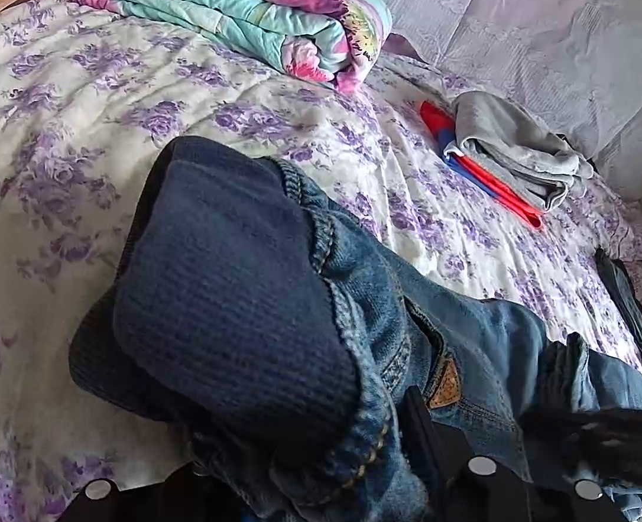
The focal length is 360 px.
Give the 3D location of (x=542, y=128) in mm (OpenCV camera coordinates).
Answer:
(367, -238, 506)

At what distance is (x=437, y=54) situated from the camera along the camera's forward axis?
68.4 cm

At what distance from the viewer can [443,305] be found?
7.86 inches

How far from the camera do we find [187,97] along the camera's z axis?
24.5 centimetres

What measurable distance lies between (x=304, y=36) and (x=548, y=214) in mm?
541

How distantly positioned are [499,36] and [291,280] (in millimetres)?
824

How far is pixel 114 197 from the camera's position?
156 mm

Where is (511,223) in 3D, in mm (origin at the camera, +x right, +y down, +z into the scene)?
(247, -56, 431)

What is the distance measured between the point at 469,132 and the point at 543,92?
16.50 inches

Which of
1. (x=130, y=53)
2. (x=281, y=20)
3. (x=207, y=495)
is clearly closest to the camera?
(x=207, y=495)

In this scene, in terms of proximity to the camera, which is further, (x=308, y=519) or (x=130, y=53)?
(x=130, y=53)

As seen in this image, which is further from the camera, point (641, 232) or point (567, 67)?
point (641, 232)

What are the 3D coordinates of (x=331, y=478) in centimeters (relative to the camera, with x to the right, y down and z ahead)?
(0.2, 4.4, 6.5)

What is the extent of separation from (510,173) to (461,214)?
0.187 m

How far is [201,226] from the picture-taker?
0.076 meters

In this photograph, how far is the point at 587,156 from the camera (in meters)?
0.703

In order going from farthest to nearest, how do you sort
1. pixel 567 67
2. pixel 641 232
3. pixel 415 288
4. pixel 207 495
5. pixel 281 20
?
pixel 641 232, pixel 567 67, pixel 281 20, pixel 415 288, pixel 207 495

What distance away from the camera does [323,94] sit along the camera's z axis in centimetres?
35.3

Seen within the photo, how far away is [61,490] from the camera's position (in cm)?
7.0

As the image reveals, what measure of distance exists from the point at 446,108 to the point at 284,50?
38.3 cm

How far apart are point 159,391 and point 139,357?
0.73 inches

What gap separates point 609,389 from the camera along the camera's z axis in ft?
0.723
